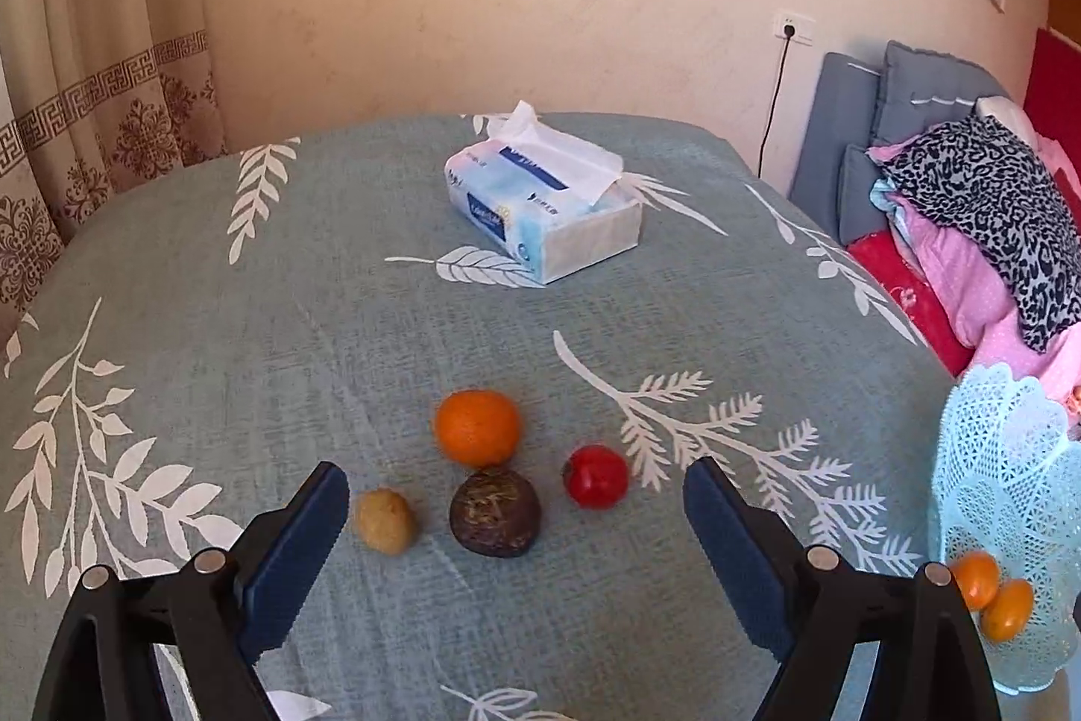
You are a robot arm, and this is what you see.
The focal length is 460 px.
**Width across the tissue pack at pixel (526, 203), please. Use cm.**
Roughly 7.2 cm.

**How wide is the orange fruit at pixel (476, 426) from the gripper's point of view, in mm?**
Roughly 39 mm.

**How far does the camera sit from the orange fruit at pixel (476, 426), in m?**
Roughly 0.194 m from the viewpoint.

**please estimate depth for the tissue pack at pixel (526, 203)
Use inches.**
11.3 in.

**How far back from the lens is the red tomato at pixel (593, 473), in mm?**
I'd say 189 mm.

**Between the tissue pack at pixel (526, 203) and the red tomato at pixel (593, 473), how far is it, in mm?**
approx 175 mm

